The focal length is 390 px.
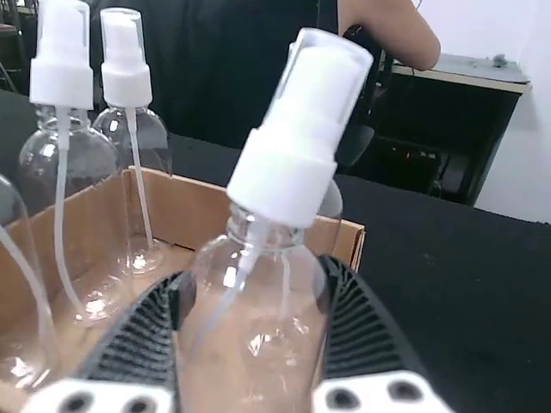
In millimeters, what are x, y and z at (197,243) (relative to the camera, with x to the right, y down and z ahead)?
(-47, 26, 250)

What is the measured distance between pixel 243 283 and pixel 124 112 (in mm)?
126

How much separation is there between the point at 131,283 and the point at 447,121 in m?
1.528

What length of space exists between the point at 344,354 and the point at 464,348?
149mm

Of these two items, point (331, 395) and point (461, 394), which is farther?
point (461, 394)

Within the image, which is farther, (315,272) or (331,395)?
(315,272)

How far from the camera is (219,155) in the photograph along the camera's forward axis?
394 mm

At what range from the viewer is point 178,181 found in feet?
0.768

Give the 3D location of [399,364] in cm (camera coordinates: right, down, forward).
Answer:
(2.8, 3.5, 8.4)

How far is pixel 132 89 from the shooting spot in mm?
187

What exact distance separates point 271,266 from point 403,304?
0.150 metres

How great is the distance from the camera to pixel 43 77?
0.147m

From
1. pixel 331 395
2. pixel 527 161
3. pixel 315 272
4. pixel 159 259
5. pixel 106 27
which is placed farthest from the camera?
pixel 527 161

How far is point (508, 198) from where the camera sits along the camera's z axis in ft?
4.791

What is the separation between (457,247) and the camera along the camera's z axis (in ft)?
0.926

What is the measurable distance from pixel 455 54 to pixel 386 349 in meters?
1.778

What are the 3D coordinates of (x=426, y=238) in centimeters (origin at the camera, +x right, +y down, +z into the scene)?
(11.5, 2.7, 28.9)

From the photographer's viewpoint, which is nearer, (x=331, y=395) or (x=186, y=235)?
(x=331, y=395)

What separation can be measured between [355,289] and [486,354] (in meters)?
0.140

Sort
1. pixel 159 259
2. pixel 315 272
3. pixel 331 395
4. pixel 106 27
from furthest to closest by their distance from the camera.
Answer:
pixel 159 259 > pixel 106 27 > pixel 315 272 > pixel 331 395

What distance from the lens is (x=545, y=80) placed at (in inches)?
49.77

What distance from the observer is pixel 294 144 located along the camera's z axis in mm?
100

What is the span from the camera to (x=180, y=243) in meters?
0.255
